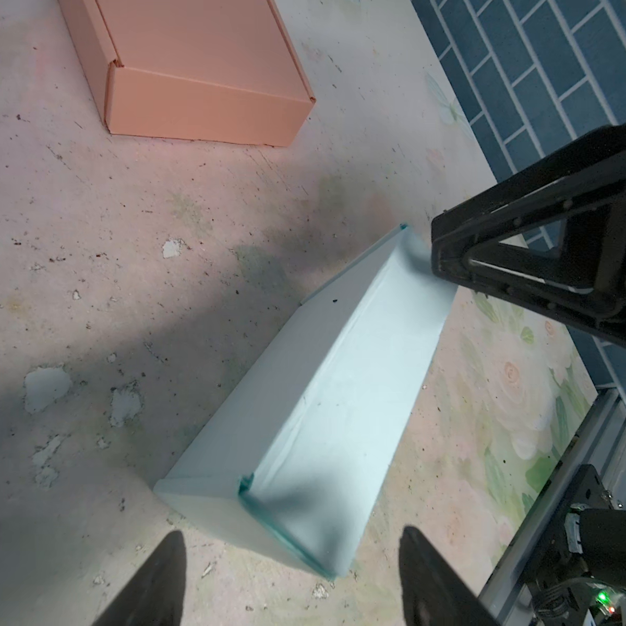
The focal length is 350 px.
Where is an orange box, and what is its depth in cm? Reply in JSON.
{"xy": [194, 70], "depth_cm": 21.6}
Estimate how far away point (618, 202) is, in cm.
11.6
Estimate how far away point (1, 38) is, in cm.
20.4
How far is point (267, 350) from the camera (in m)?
0.229
